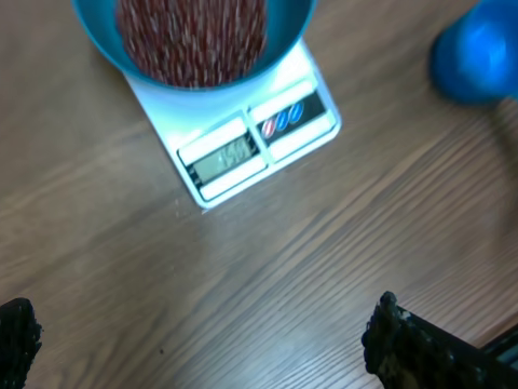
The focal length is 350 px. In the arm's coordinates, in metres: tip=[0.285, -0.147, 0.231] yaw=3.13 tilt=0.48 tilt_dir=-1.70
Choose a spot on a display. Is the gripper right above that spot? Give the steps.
Display: at (235, 151)
Where the gripper would land: (193, 234)
Gap right in the picture ≈ 0.038 m
Gap up in the picture ≈ 0.076 m
Picture right, in the arm's axes = (cos(yaw), sin(yaw)) = (cos(3.13), sin(3.13)) = (-1.000, 0.012)
Picture up, in the arm's axes = (-sin(yaw), cos(yaw)) = (-0.012, -1.000)
Move = gap right × picture right + gap up × picture up = 0.038 × (-1.000, 0.012) + 0.076 × (-0.012, -1.000) = (-0.039, -0.076) m
New position = tip + move = (0.285, -0.147) + (-0.039, -0.076) = (0.246, -0.223) m
Distance to move = √((-0.039)² + (-0.076)²) = 0.085 m
Lined up (within 0.02 m)? 0.085 ≥ 0.02, so no
